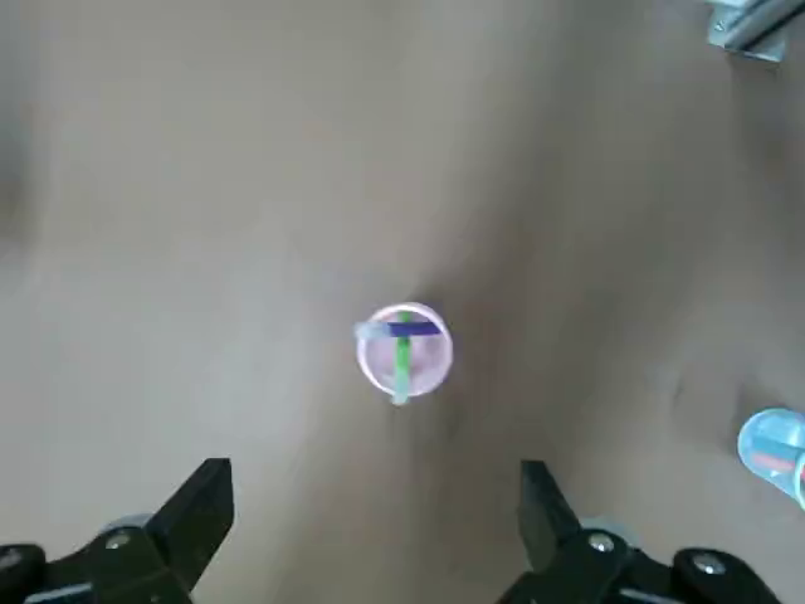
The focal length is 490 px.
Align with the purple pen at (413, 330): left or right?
Right, as far as I can tell.
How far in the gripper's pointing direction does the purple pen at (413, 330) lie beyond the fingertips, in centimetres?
The purple pen at (413, 330): 36.7 centimetres.
